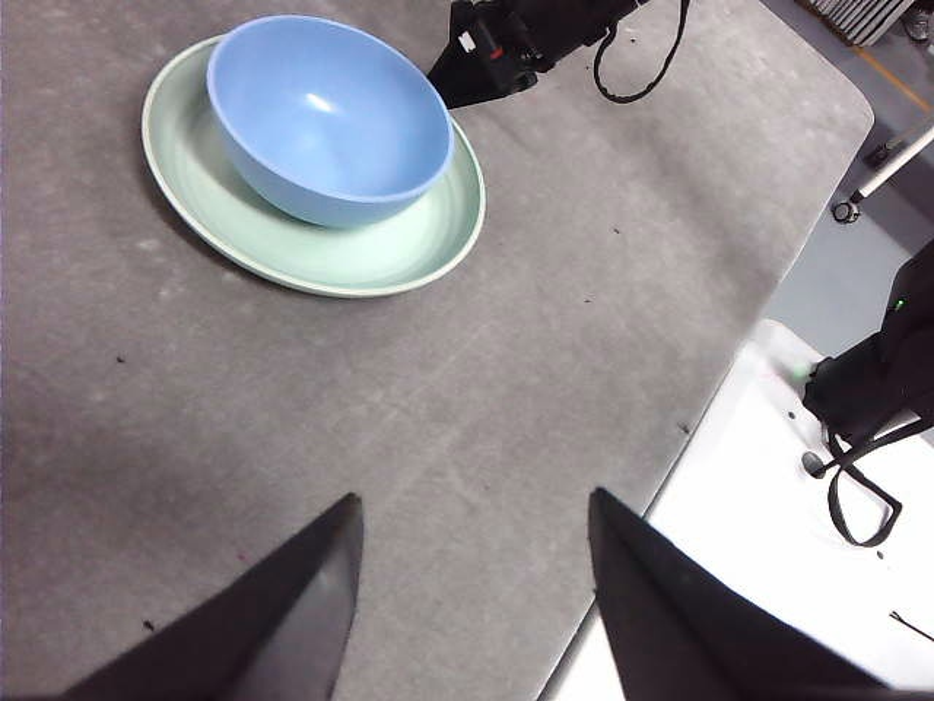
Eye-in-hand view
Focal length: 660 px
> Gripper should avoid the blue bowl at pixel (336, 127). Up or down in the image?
down
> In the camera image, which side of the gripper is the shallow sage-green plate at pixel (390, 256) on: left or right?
left
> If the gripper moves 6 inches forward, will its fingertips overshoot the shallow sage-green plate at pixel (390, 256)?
no
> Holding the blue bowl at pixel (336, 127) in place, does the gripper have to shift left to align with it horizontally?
yes
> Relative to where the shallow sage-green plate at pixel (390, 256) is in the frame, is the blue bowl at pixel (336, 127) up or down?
up
